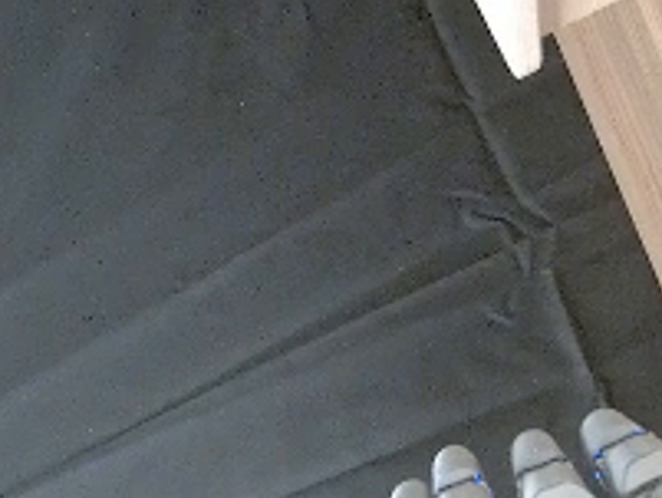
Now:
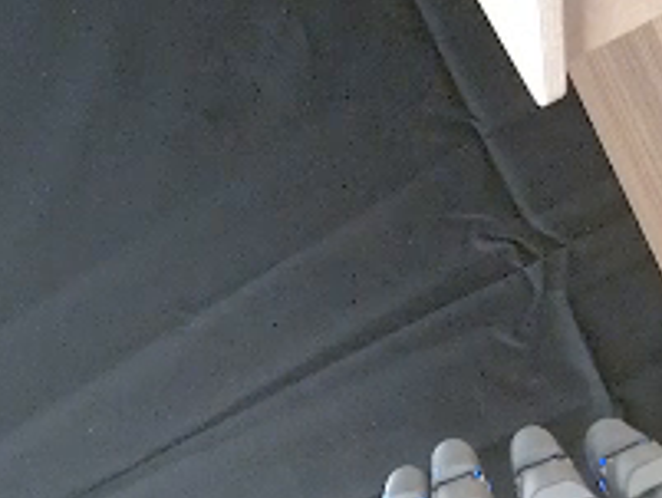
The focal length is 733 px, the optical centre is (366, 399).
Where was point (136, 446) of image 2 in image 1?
[129, 411]
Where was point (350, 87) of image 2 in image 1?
[347, 62]
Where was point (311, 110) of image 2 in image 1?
[308, 84]
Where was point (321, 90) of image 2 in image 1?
[318, 65]
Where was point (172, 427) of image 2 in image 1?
[165, 392]
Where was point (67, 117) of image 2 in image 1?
[67, 84]
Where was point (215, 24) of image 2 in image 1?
out of view
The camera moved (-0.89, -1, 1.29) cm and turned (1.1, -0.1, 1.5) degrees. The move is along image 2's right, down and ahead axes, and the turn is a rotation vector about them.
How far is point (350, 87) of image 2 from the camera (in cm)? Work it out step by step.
In image 1: (347, 62)
Lens distortion: small, but non-square pixels can throw off triangulation
Estimated depth ≈ 61.4 cm
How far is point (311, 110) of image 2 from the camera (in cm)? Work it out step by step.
In image 1: (308, 84)
Lens distortion: small, but non-square pixels can throw off triangulation
Estimated depth ≈ 61.9 cm
